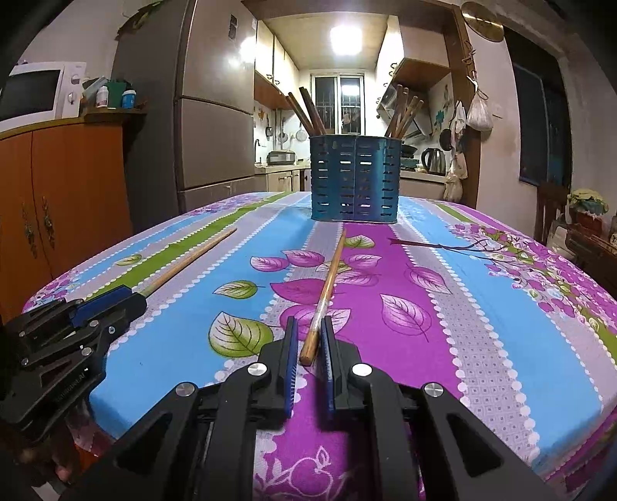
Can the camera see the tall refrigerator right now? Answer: Yep
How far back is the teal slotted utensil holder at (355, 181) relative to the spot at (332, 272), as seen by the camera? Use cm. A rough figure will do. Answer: 15
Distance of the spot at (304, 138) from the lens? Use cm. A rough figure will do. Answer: 306
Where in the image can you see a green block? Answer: No green block in this image
